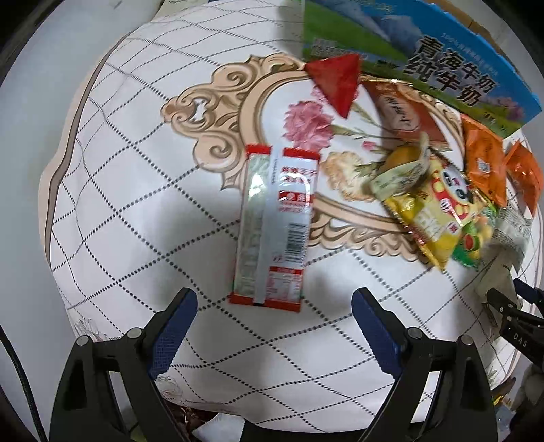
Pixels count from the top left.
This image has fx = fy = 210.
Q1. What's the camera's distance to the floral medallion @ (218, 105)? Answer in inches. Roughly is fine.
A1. 6 in

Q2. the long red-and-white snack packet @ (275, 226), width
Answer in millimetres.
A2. 54 mm

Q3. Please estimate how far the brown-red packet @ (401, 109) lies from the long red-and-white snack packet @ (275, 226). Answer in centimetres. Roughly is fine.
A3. 16 cm

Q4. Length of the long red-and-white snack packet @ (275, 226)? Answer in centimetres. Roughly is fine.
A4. 13 cm

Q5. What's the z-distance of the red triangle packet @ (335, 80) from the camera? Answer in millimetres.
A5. 143 mm

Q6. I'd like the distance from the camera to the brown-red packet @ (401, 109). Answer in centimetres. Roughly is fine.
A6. 14 cm

